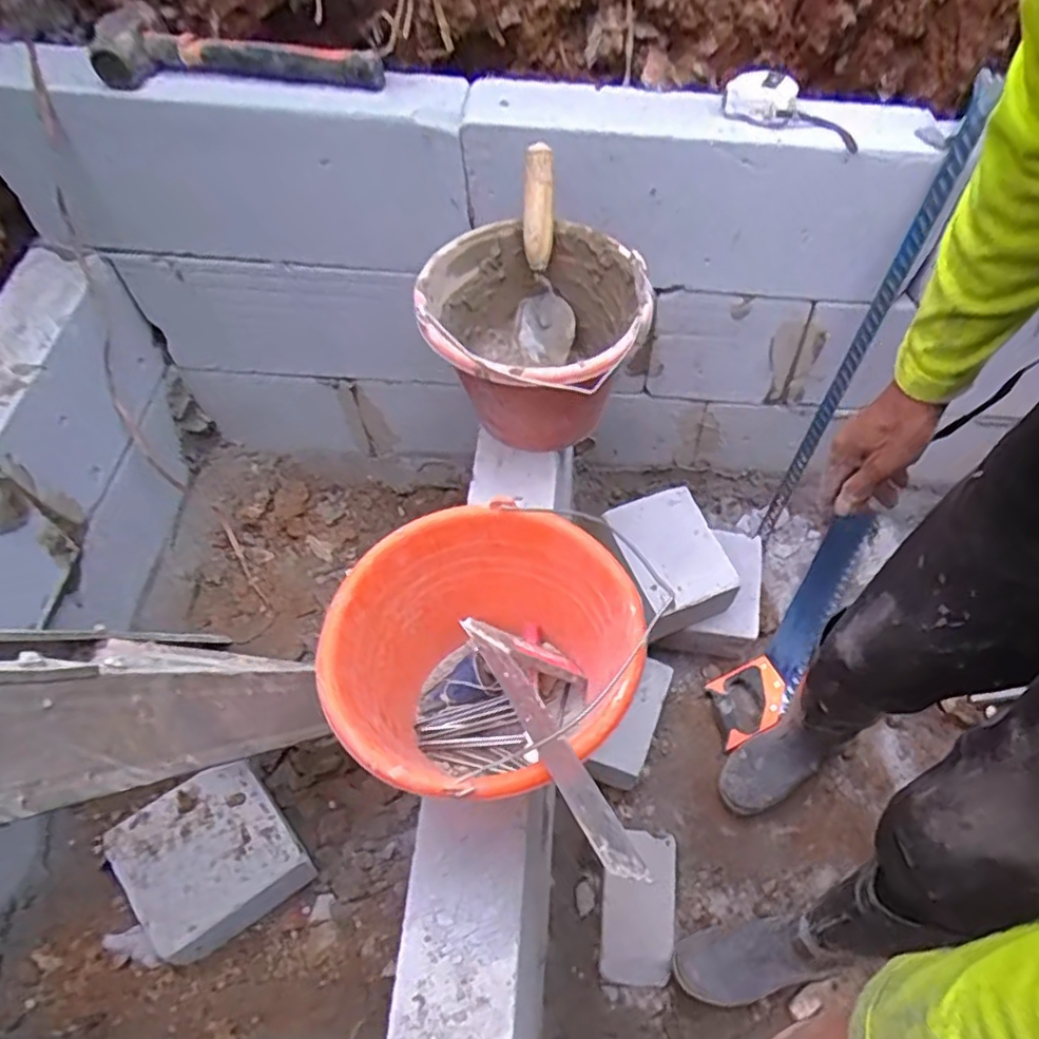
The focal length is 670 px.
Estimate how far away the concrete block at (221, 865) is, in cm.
94.0
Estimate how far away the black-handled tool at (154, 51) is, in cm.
76.2
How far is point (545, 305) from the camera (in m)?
0.74
